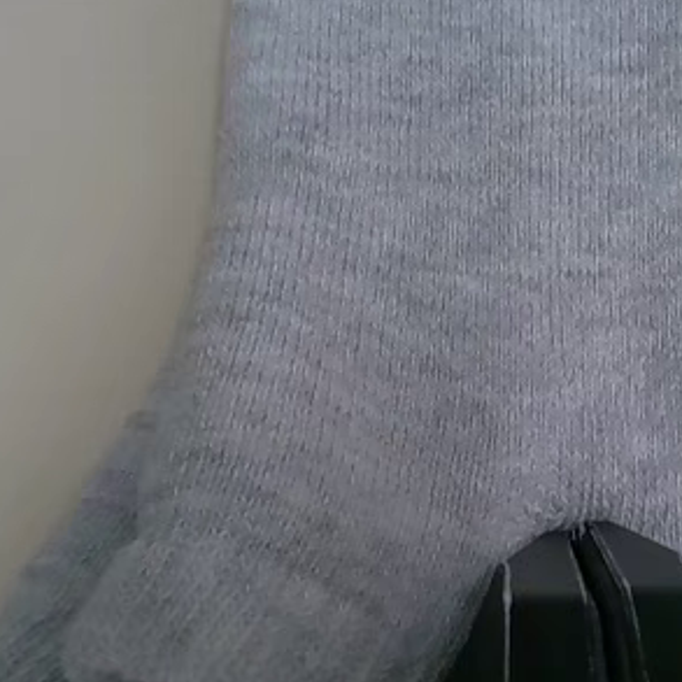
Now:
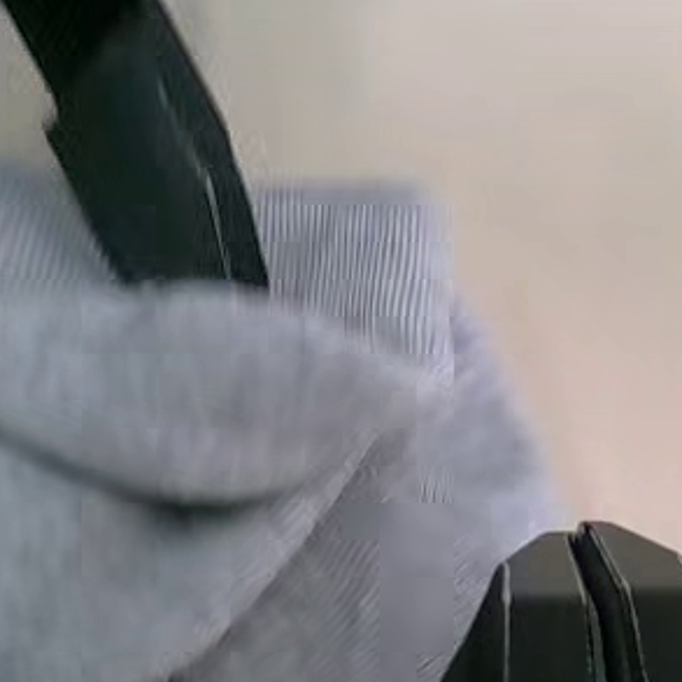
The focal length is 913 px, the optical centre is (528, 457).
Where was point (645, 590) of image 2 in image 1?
on the gripper
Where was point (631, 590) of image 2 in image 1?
on the gripper
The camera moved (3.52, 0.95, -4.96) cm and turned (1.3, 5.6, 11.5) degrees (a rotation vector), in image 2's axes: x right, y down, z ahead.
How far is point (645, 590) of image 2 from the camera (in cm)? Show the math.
Match in image 1: it moves with the camera, so can't triangulate
Estimated depth ≈ 7.3 cm
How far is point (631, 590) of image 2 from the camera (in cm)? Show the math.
Match in image 1: it moves with the camera, so can't triangulate
Estimated depth ≈ 7.3 cm
